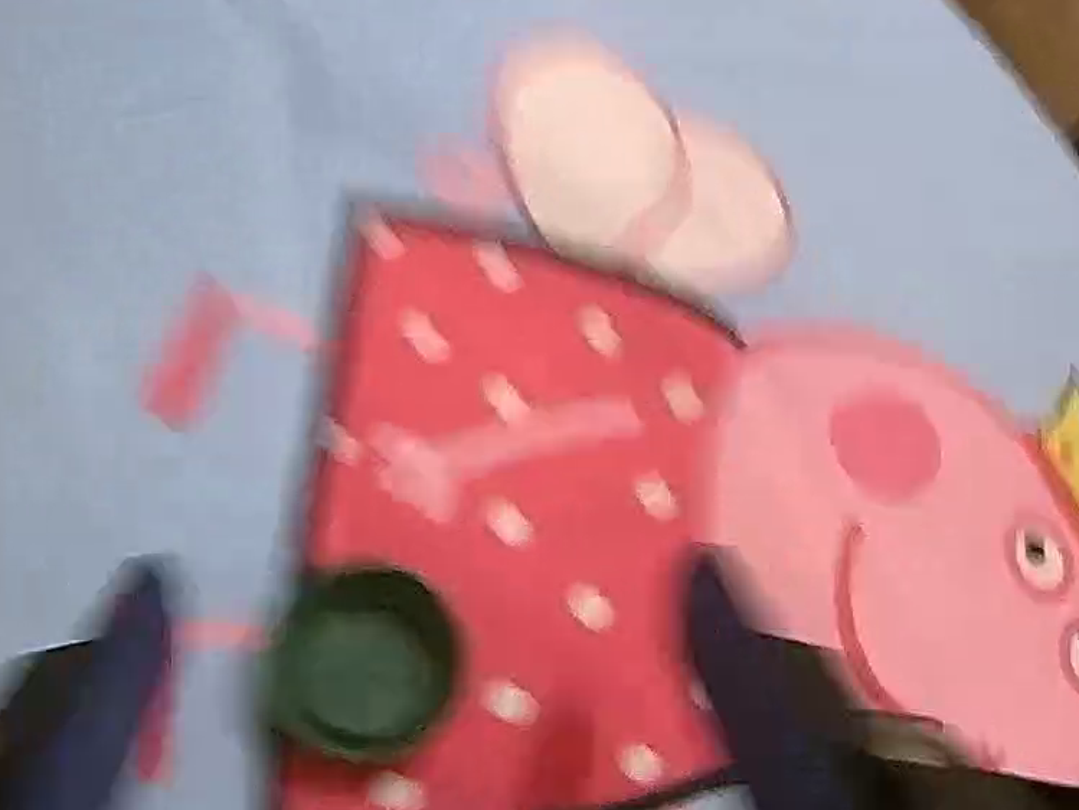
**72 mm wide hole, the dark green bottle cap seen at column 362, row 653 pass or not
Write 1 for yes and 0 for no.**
1

